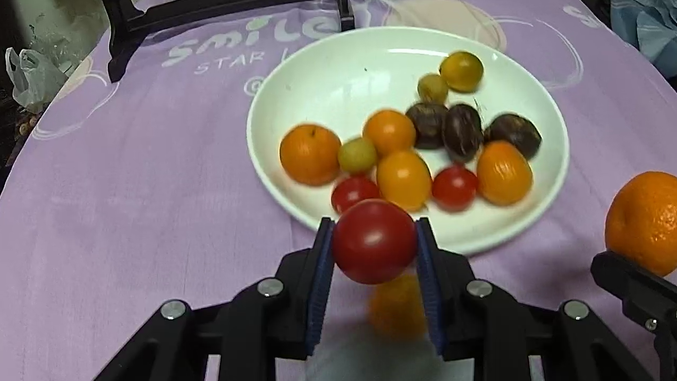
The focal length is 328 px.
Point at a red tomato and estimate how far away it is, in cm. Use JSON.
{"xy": [374, 242], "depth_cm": 10.1}
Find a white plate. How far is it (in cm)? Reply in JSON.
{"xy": [320, 72], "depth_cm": 31.3}
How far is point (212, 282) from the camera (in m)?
0.180
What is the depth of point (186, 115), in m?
0.284
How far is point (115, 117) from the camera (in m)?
0.285
